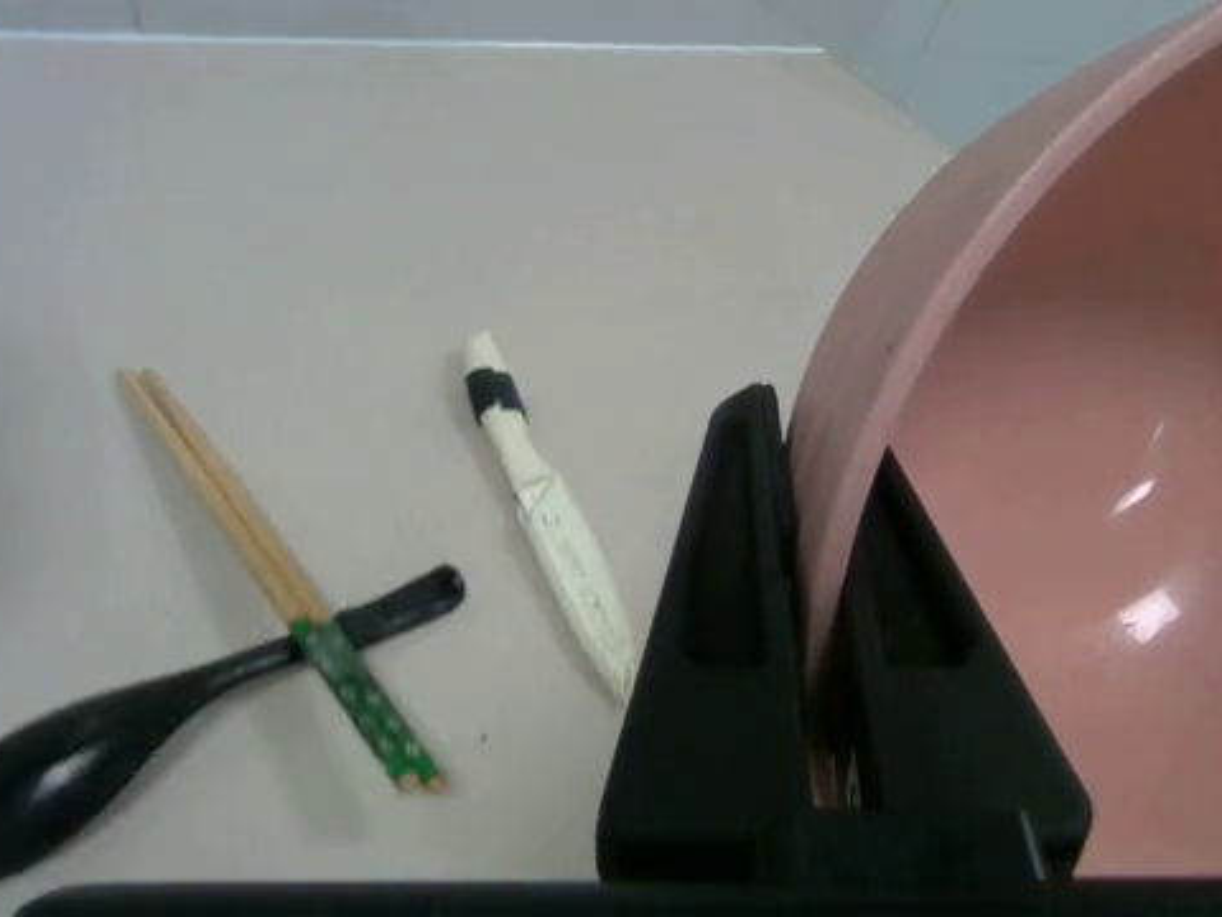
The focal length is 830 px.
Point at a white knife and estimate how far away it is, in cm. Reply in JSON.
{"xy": [551, 523], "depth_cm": 36.0}
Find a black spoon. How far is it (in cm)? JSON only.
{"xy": [98, 750], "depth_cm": 23.7}
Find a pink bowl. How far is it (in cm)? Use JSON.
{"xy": [1220, 434], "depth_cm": 15.6}
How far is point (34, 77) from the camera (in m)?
0.491
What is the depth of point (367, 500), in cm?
35.0
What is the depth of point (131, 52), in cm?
52.1
